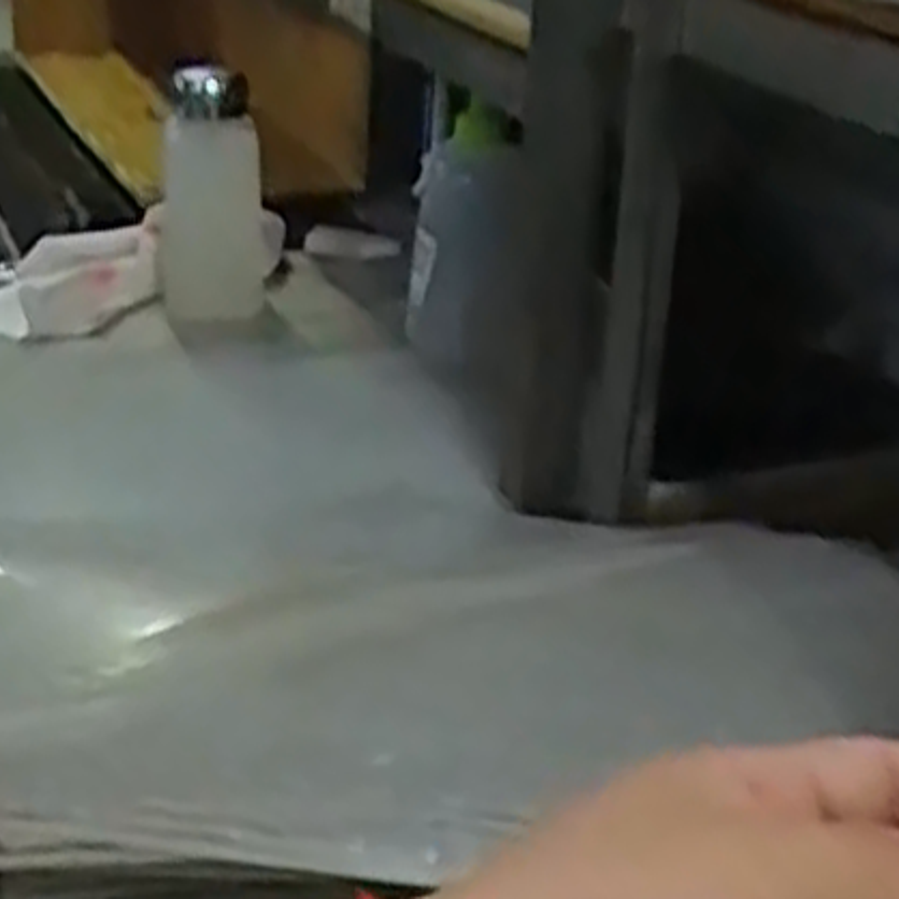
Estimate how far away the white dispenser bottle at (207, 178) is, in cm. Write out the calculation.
Endpoints: (214, 63), (212, 323)
Real span ≈ 14.0 cm
Span in pixels = √((214 − 212)² + (323 − 63)²) = 260 px
Focal length ≈ 1610 px
Distance from the camera = focal length × real span / span in pixels = 1610 × 14.0 / 260 = 86.7 cm
